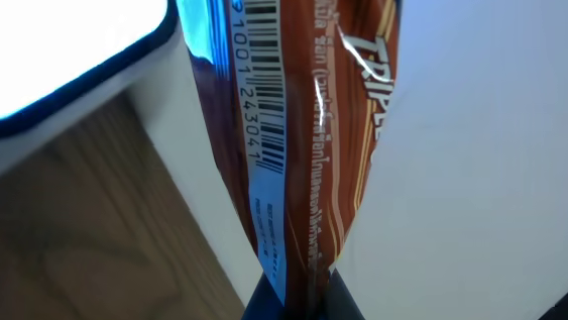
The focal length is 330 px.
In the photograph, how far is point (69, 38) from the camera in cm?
10.7

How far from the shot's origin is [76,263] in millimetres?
203

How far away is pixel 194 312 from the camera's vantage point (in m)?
0.345

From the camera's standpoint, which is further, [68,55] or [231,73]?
[68,55]

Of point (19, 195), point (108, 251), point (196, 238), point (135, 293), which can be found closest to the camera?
point (19, 195)

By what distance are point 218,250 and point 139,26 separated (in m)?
0.311

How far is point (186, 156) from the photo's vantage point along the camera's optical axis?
0.925 feet

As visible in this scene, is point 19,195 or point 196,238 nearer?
point 19,195

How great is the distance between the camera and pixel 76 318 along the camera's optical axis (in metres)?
0.204

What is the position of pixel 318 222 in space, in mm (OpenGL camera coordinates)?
(7, -12, -64)

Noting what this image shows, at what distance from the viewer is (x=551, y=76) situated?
161mm

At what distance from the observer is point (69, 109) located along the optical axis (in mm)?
113

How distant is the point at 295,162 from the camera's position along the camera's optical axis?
0.061 metres

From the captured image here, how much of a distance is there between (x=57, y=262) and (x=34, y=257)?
0.015 m

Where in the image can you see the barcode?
(261, 75)

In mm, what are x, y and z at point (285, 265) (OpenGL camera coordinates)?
(0, -22, -67)

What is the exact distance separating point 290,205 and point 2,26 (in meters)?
0.097

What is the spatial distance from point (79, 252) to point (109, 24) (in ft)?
0.498
